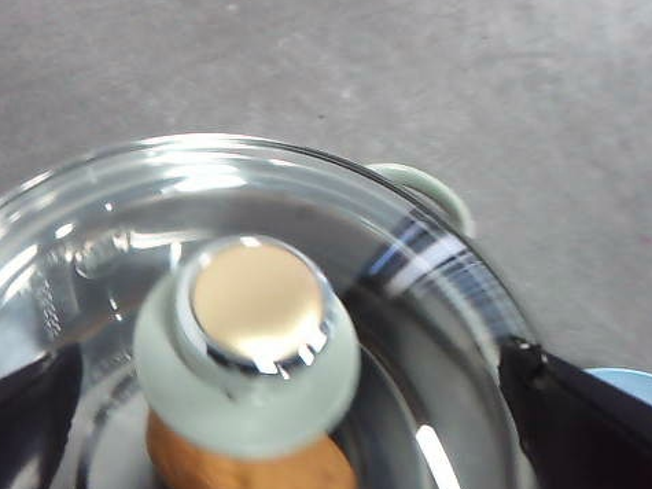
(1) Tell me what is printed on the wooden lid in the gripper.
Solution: The lid is clear glass, not wooden.
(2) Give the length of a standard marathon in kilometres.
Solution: About 42.2 km
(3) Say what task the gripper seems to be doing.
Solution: Handling a glass pot lid
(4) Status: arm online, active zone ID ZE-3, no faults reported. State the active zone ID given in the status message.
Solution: The active zone ID is ZE-3.
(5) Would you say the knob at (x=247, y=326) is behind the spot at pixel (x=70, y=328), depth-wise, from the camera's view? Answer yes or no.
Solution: no
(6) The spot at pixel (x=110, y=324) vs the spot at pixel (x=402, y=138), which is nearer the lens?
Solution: the spot at pixel (x=110, y=324)
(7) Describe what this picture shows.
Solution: A clear glass lid with a pale green, metal-topped knob sits between dark gripper fingers, with an orange-brown object visible below it and a grey surface behind.
